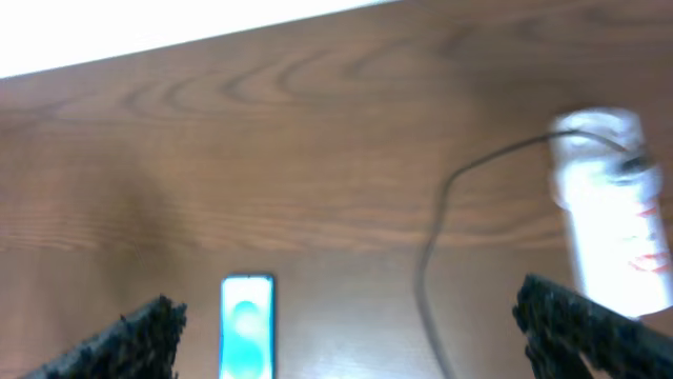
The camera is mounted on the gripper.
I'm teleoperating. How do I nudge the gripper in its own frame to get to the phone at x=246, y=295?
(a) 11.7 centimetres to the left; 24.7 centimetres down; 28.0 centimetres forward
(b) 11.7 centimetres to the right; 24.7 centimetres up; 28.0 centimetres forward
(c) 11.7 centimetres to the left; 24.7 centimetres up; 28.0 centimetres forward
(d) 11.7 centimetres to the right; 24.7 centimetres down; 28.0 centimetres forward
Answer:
(a) 11.7 centimetres to the left; 24.7 centimetres down; 28.0 centimetres forward
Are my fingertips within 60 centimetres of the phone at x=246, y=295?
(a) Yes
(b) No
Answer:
(a) Yes
